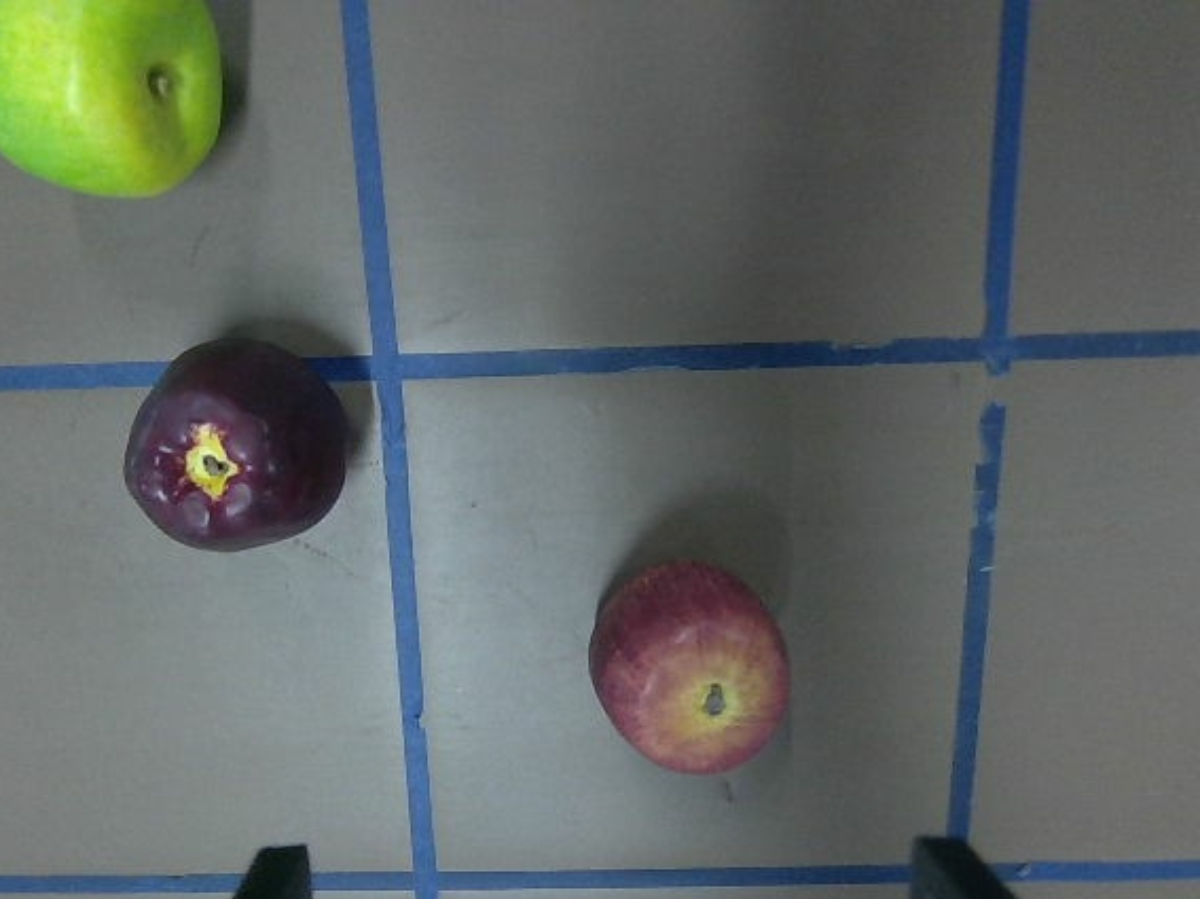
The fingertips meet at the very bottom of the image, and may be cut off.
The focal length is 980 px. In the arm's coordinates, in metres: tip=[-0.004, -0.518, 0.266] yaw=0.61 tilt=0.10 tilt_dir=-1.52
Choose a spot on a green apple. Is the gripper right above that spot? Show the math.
Green apple: at (96, 94)
Where the gripper would land: (594, 528)
Offset right in the image ≈ -0.153 m
Offset up in the image ≈ 0.158 m
Image right, in the arm's axes = (cos(yaw), sin(yaw)) = (cos(0.61), sin(0.61)) = (0.820, 0.573)
Image up, in the arm's axes = (-sin(yaw), cos(yaw)) = (-0.573, 0.820)
Move = offset right × image right + offset up × image up = -0.153 × (0.820, 0.573) + 0.158 × (-0.573, 0.820) = (-0.216, 0.042) m
Target = tip + move = (-0.004, -0.518) + (-0.216, 0.042) = (-0.220, -0.476) m
Distance to move = √((-0.216)² + 0.042²) = 0.220 m
Lined up (within 0.02 m)? 0.220 ≥ 0.02, so no
